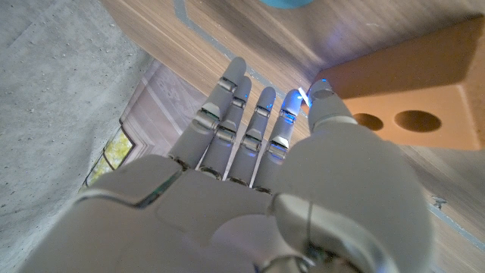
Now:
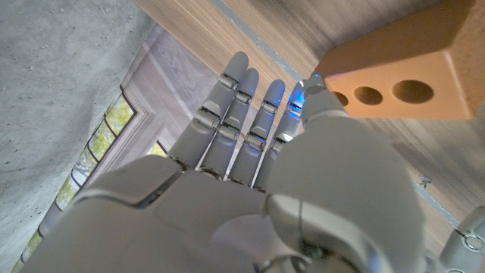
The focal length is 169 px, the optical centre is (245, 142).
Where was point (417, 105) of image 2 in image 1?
[421, 133]
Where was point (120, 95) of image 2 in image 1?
[119, 128]
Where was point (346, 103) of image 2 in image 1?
hidden
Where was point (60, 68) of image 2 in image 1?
[60, 108]
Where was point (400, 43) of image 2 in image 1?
[395, 75]
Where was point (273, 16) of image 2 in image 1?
[263, 50]
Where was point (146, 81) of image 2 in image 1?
[145, 113]
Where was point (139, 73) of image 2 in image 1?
[137, 106]
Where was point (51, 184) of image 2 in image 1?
[48, 223]
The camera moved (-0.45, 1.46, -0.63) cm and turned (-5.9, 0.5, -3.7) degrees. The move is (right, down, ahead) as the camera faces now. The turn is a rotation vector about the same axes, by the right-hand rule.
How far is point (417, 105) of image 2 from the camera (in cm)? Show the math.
Match in image 1: (421, 133)
Lens distortion: small
Without the rotation = (421, 133) rotated by (5.9, -0.5, 3.7) degrees = (420, 127)
Parallax in y = 127 - 105 = 22 px
Pixels from centre = 127 - 142 = -15 px
Depth = (focal length × move down - pixels from centre × move ahead) / parallax = (169 × 1.46 - (-15) × (-0.63)) / 22 = (246.74 - 9.45) / 22 = 237.29 / 22 = 10.8 cm
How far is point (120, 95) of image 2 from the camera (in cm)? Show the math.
Match in image 1: (119, 128)
Lens distortion: small
Without the rotation = (119, 128) rotated by (5.9, -0.5, 3.7) degrees = (116, 102)
Parallax in y = 102 - 95 = 7 px, too small to triangulate
Depth ≈ 44.3 cm
